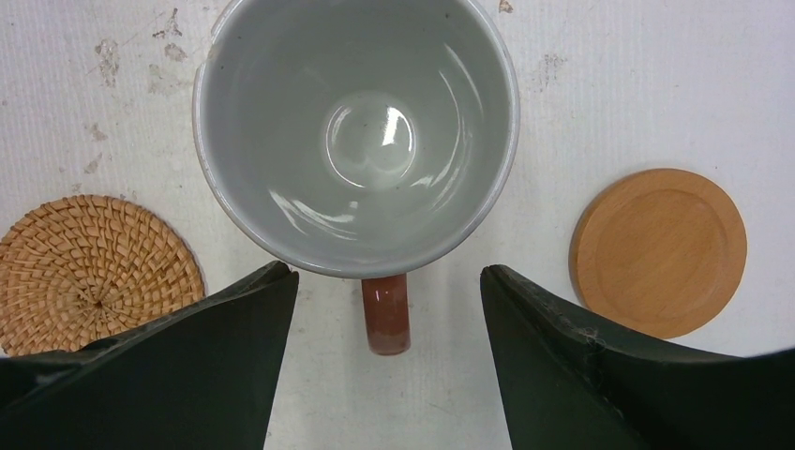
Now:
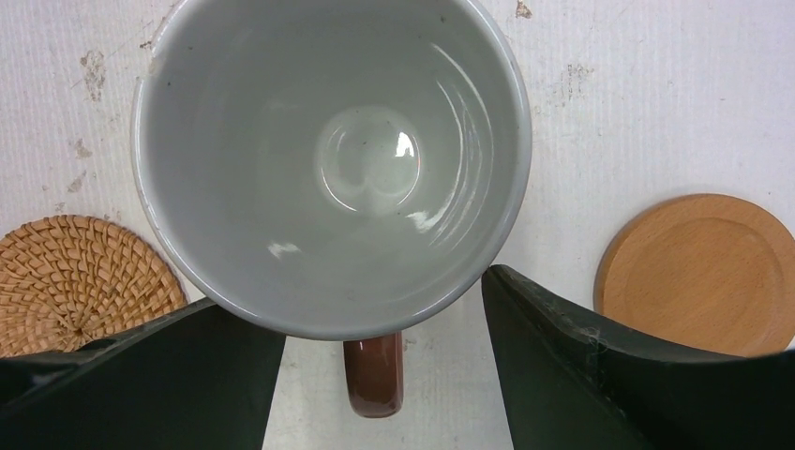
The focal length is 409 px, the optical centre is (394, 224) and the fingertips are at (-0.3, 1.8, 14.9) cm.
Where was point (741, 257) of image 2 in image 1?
[692, 223]
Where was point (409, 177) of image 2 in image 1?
[406, 156]
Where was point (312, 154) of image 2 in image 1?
[318, 134]
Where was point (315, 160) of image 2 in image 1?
[321, 141]
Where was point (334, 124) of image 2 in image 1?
[337, 107]
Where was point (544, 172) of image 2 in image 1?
[525, 151]
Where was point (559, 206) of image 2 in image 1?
[538, 181]
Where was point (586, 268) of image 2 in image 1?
[562, 235]
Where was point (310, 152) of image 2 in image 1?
[317, 133]
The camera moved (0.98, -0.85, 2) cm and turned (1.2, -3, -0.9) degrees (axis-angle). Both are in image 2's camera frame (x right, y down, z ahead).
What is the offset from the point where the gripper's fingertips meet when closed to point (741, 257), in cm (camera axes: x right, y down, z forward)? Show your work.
Same point in image 1: (692, 223)
Lens distortion: small
Corrected for the turn = (692, 223) rotated by (-1.2, 3, 0.9) degrees = (726, 237)
Disparity in y = 237 − 257 = -20 px
Pixels from centre = 237 − 224 = 13 px
Depth = (focal length × move down − pixels from centre × move ahead) / disparity = (409 × (-0.85) − 13 × 2) / (-20) = (-347.65 − 26) / (-20) = -373.65 / (-20) = 18.7 cm
Right of the camera ≈ 16.1 cm
Down from the camera ≈ 1.5 cm
From the fingertips = (right, down, depth) − fingertips = (16.1, 1.5, 18.7) − (-0.3, 1.8, 14.9) = (16.4, -0.3, 3.8) cm
Would closing now pinch that exact spot? no
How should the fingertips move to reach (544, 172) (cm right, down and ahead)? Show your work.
Same point in image 1: (525, 151)
Lens distortion: small, but there's too little parallax to triangulate reliably
Depth by eye ≈ 18.2 cm
Right of the camera = (x − centre x) × depth / focal length = (544 − 394) × 18.2 / 409 = 6.7 cm
Down from the camera = (y − centre y) × depth / focal length = (172 − 224) × 18.2 / 409 = -2.3 cm
From the fingertips = (right, down, depth) − fingertips = (6.7, -2.3, 18.2) − (-0.3, 1.8, 14.9) = (7.0, -4.1, 3.3) cm
Would closing now pinch that exact spot? no
